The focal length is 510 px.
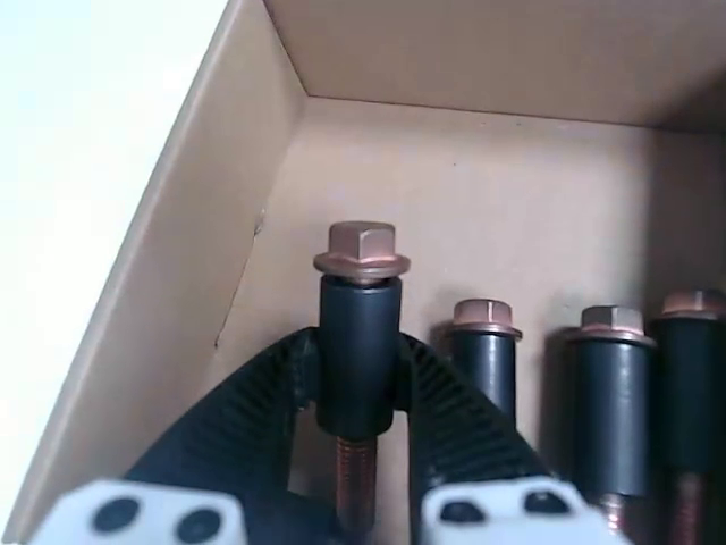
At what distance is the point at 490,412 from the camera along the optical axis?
0.332ft

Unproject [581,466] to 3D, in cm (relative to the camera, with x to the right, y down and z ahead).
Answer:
(5.1, 4.8, 12.8)

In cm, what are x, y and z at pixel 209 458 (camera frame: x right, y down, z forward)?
(-2.8, 3.1, 8.6)

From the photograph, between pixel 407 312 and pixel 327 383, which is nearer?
pixel 327 383

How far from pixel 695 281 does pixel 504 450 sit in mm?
101

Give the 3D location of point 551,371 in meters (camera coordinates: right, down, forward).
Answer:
(0.052, 0.029, 0.150)

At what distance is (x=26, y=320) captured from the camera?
189mm

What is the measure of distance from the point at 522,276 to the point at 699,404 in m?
0.059

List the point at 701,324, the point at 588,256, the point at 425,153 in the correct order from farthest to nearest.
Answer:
the point at 425,153 → the point at 588,256 → the point at 701,324

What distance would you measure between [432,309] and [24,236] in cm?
16.7

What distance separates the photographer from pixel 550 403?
5.76 inches

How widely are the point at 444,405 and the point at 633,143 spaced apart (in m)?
0.126

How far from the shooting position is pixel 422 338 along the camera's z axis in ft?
0.526

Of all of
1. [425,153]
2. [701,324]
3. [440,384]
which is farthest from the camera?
[425,153]

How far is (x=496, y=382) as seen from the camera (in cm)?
13.7

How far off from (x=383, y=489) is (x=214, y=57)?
130 mm

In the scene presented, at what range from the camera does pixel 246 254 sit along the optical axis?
178mm

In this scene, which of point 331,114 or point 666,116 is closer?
point 666,116

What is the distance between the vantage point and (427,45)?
0.167 m

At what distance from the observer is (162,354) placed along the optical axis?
0.141 m

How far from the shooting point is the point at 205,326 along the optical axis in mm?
159

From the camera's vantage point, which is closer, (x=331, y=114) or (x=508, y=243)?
(x=508, y=243)

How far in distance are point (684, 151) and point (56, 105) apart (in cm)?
26.0
